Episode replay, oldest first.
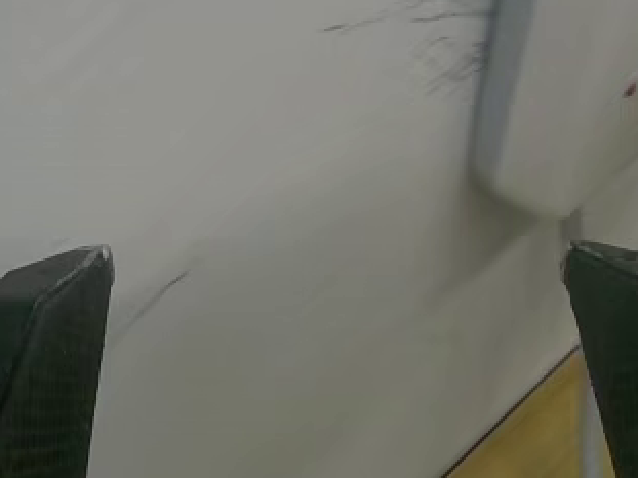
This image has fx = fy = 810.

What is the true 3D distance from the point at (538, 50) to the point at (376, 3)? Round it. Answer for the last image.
2 in
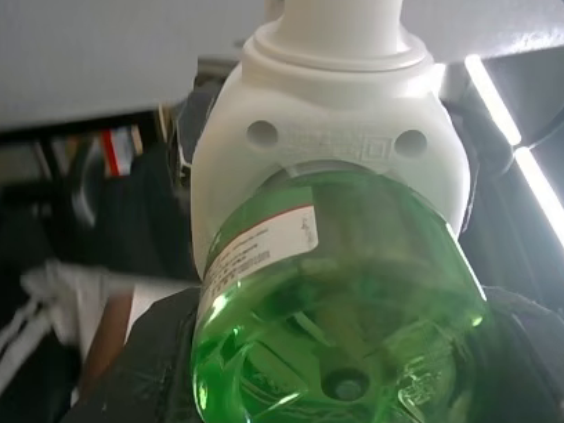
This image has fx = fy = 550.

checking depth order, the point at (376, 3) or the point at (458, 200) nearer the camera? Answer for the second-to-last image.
the point at (376, 3)
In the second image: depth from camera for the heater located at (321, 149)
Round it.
4 in
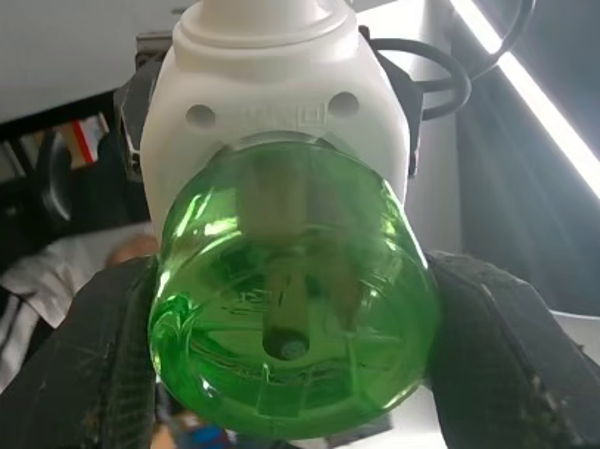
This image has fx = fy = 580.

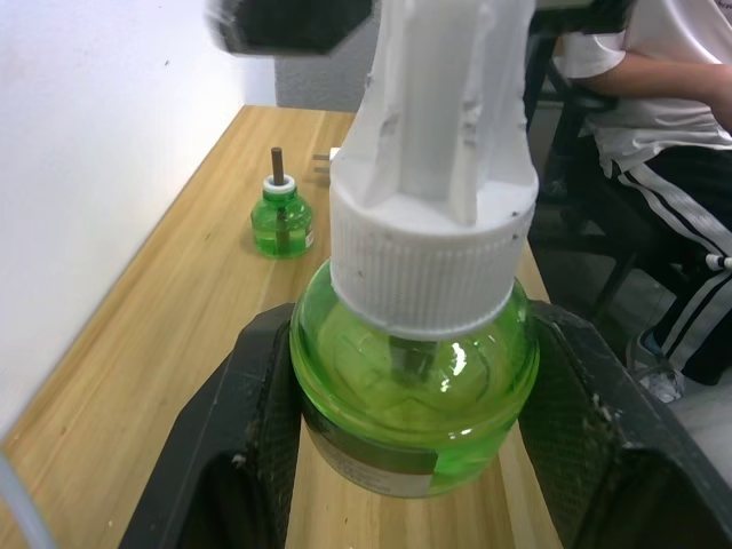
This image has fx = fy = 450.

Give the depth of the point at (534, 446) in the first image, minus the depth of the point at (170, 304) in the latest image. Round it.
2 in
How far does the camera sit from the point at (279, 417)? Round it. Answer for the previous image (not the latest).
4 in
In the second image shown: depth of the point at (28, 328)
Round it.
34 in
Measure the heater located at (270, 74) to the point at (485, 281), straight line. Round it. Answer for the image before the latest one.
2 in
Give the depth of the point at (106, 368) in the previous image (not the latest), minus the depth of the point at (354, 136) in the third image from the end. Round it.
-1 in
